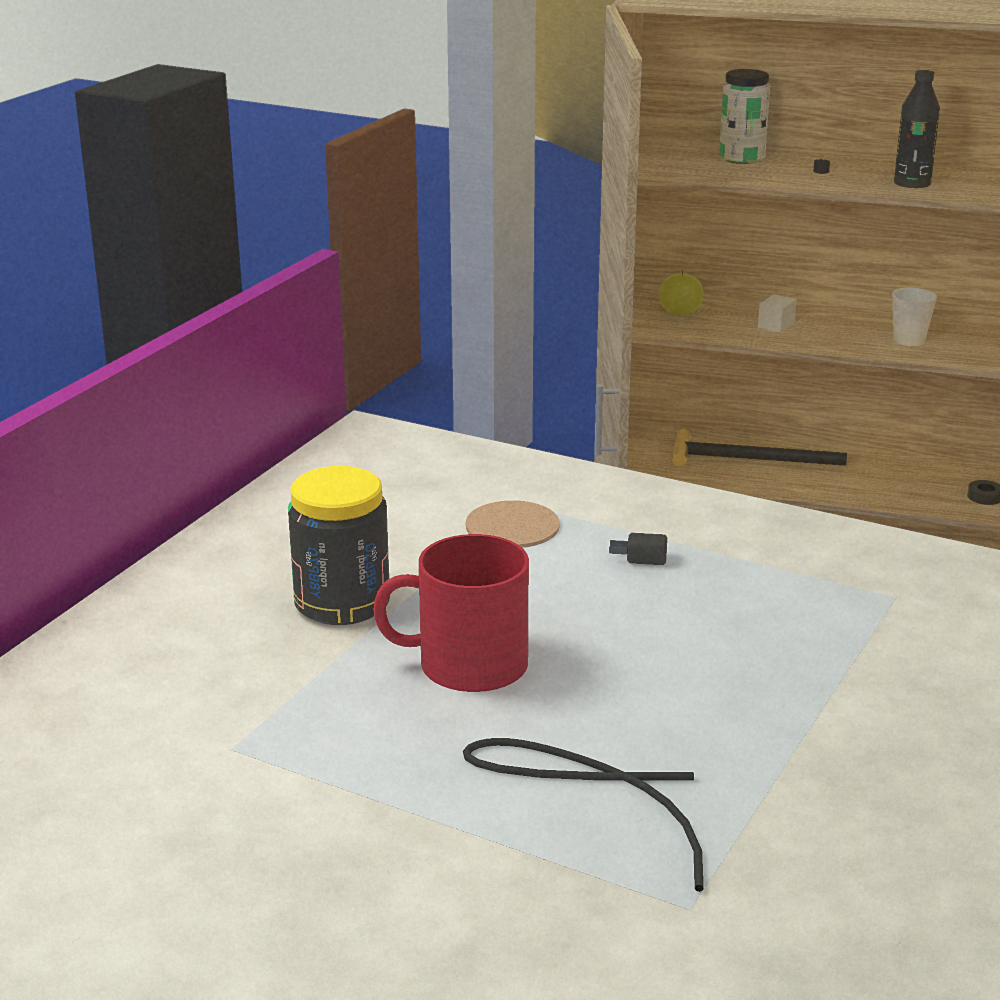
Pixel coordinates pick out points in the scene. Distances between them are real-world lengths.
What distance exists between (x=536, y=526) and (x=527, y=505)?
4.3 cm

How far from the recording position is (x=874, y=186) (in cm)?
279.2

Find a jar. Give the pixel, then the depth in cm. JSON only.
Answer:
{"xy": [338, 544], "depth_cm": 138.1}

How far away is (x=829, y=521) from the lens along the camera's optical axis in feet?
5.212

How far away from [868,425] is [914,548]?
165.9cm

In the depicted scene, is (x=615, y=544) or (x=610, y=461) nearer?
(x=615, y=544)

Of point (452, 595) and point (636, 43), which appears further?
point (636, 43)

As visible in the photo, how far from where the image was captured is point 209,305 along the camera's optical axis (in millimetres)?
4240

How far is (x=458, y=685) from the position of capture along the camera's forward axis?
52.43 inches

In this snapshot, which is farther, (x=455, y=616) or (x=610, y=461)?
(x=610, y=461)

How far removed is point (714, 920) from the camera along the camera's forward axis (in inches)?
43.14

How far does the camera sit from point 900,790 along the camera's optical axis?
121.9 cm

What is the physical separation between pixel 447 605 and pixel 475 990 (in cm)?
34.4

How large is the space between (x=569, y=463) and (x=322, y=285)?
318mm

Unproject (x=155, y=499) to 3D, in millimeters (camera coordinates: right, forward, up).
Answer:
(-320, 1557, 0)

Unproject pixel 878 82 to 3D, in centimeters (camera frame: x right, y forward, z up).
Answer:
(64.9, 287.7, 71.5)

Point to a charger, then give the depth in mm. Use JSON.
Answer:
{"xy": [642, 548], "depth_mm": 1502}

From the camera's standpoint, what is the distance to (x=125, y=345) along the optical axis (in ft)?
13.757

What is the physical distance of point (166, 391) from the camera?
1.538m
